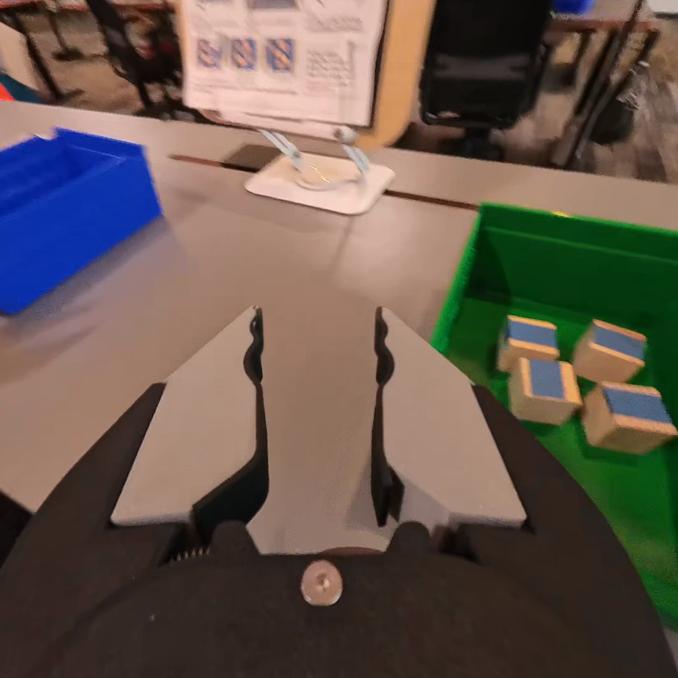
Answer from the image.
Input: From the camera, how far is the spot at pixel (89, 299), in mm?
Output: 432 mm
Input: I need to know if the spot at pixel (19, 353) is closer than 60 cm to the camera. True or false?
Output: true
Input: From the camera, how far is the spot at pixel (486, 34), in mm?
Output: 1563 mm
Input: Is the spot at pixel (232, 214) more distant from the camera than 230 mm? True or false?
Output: true
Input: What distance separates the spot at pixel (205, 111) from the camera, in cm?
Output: 50.6 cm
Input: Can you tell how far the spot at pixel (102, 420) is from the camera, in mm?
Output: 320 mm
